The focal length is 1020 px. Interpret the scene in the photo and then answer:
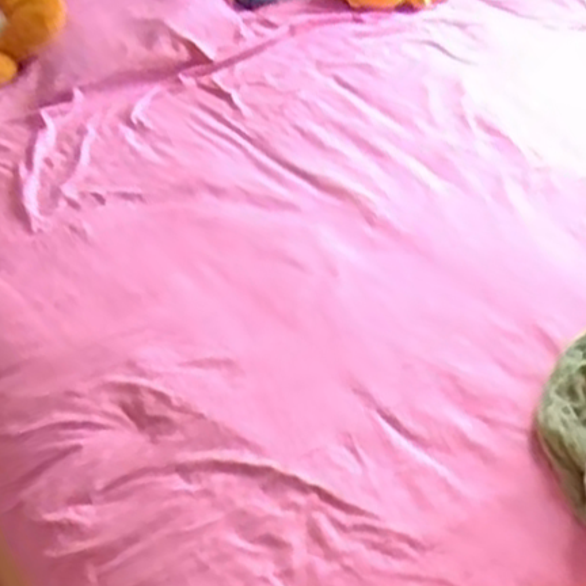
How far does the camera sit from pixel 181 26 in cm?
197.5

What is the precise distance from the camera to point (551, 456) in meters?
1.13

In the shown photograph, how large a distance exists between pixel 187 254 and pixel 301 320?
224 millimetres

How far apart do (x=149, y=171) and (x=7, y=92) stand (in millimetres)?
327

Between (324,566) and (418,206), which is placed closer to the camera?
(324,566)

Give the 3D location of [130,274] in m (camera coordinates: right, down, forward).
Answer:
(-0.232, -0.026, 1.491)

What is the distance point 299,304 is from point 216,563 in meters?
0.43

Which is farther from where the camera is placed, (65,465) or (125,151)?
(125,151)

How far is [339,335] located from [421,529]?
0.32m

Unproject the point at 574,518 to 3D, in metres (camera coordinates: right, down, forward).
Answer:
(0.301, 0.242, 1.069)

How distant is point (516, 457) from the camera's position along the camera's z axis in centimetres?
115.1

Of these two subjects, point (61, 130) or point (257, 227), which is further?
point (61, 130)

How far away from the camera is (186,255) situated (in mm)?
1497

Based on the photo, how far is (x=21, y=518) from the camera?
1.23 metres

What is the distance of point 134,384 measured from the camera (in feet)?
4.20

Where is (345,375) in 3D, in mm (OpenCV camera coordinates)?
(65, 102, 1262)

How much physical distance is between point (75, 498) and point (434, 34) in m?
1.32

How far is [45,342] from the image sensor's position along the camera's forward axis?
139.8cm

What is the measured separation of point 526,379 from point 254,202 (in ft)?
1.87

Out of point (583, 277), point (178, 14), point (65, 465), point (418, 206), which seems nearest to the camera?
point (65, 465)

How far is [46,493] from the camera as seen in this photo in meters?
1.21

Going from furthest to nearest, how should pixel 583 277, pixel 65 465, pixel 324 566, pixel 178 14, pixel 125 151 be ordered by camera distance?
pixel 178 14, pixel 125 151, pixel 583 277, pixel 65 465, pixel 324 566

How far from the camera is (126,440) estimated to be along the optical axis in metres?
1.24
